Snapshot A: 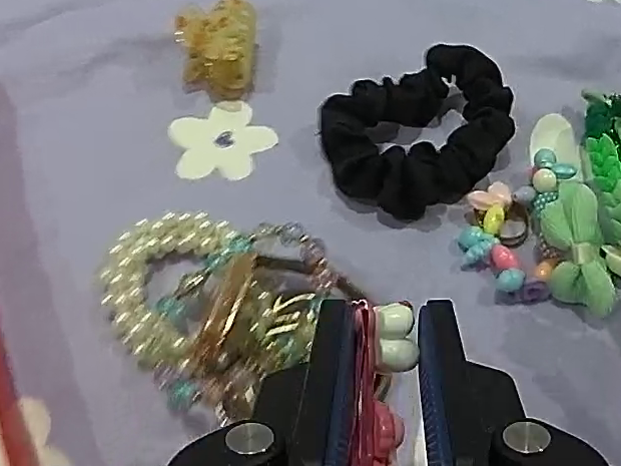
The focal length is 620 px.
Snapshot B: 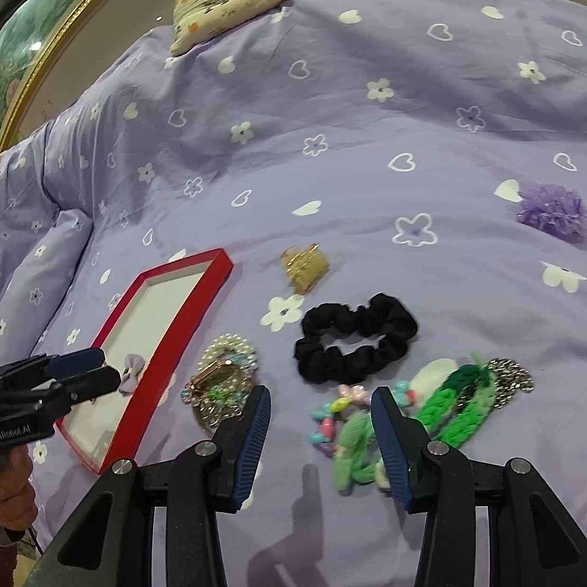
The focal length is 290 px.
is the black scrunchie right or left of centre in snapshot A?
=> right
